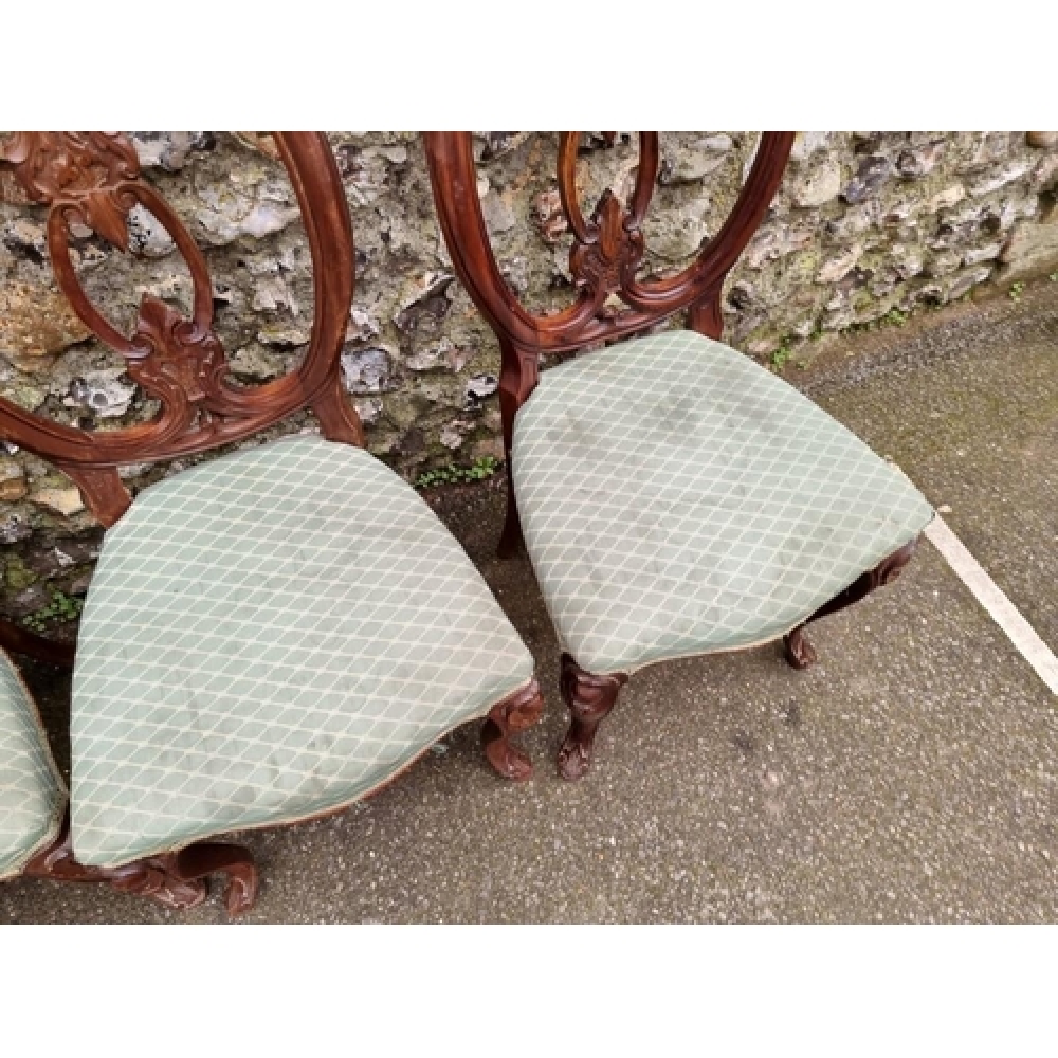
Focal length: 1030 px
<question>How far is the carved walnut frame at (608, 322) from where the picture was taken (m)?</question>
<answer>1.30m.</answer>
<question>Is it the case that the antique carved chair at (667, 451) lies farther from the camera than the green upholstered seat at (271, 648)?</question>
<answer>Yes.</answer>
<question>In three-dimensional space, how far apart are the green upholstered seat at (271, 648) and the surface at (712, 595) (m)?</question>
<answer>0.46m.</answer>
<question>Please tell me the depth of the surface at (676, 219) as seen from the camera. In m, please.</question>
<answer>1.53m.</answer>
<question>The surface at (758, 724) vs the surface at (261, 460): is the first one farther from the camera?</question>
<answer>Yes.</answer>
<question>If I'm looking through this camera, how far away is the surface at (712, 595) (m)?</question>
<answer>1.10m.</answer>
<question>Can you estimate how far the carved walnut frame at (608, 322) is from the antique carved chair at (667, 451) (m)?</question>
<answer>0.20m.</answer>
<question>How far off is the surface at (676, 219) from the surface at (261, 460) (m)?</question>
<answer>0.73m.</answer>
